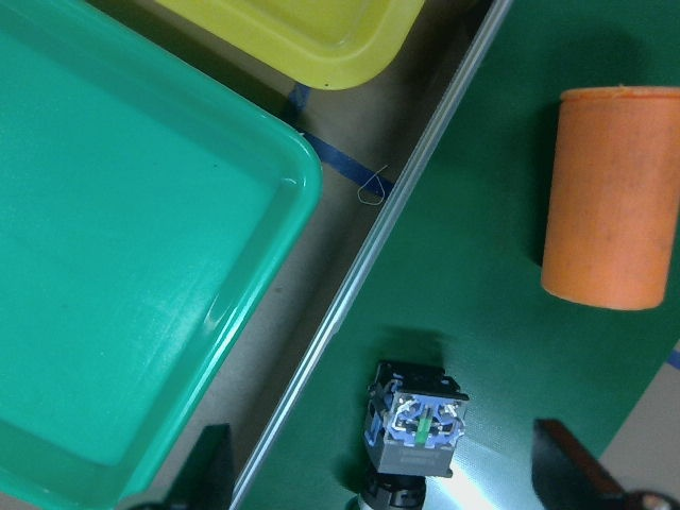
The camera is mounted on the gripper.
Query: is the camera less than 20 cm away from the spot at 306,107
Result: no
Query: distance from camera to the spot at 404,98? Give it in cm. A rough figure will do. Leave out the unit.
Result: 27
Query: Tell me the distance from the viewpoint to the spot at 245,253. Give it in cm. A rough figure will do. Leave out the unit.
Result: 27
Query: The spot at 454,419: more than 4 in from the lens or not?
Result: yes
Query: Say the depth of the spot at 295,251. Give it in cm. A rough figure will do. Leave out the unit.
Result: 28
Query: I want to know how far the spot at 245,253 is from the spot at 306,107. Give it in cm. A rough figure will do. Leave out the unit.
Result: 9
